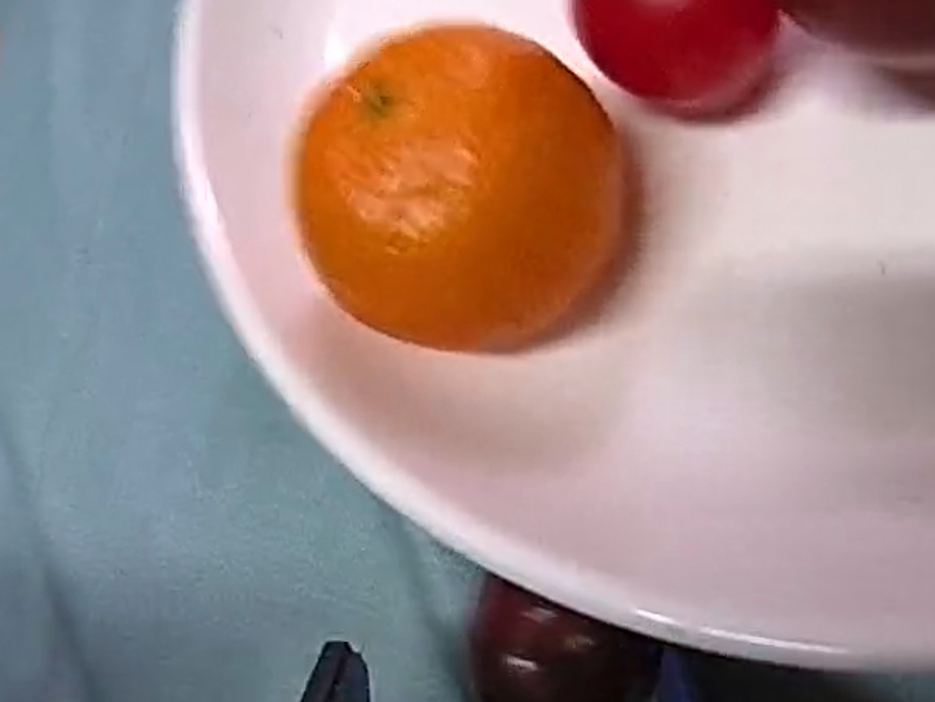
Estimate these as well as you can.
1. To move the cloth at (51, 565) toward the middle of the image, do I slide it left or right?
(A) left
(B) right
B
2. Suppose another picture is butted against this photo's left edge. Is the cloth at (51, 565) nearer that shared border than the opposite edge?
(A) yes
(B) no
A
